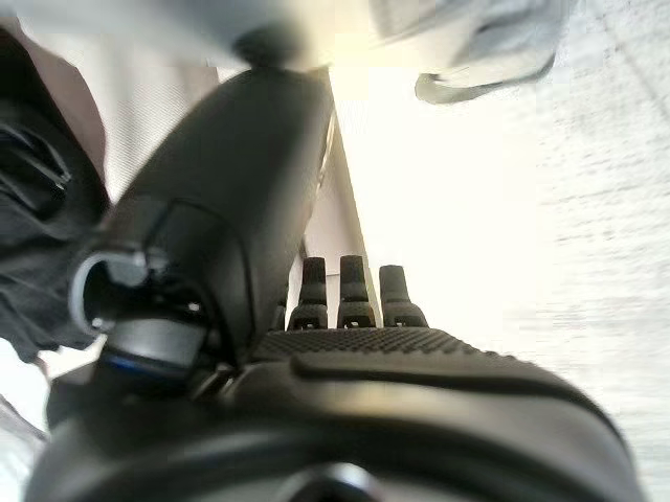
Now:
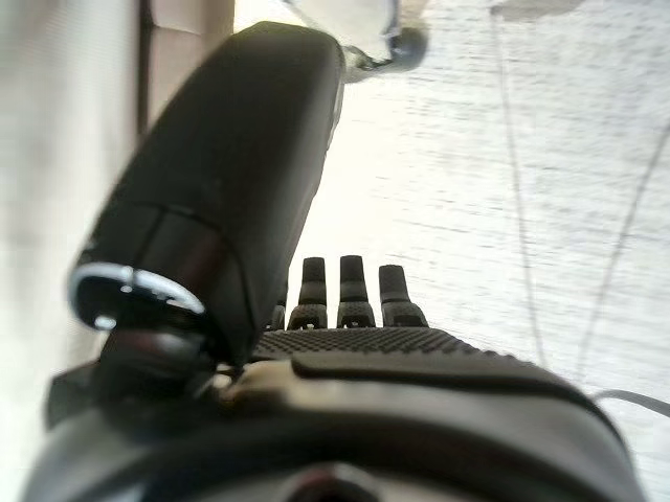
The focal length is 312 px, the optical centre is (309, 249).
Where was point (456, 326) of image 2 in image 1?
[651, 309]
